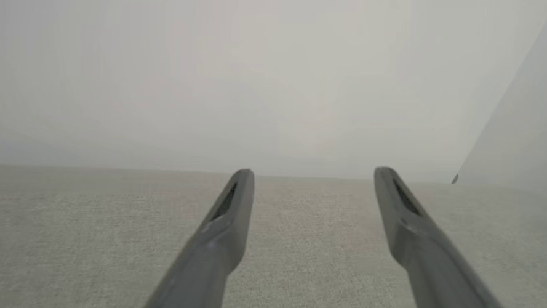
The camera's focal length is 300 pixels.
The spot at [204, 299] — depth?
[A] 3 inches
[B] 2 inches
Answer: [A] 3 inches
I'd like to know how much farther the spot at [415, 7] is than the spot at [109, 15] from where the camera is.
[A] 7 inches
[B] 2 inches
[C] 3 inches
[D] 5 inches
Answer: [C] 3 inches
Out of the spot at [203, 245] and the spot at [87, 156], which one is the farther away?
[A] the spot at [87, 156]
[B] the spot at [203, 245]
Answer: [A] the spot at [87, 156]
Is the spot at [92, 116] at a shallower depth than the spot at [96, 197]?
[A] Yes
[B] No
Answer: [B] No
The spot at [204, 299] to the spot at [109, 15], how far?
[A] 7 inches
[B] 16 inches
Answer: [B] 16 inches
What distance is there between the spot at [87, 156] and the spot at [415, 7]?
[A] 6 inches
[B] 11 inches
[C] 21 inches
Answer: [C] 21 inches
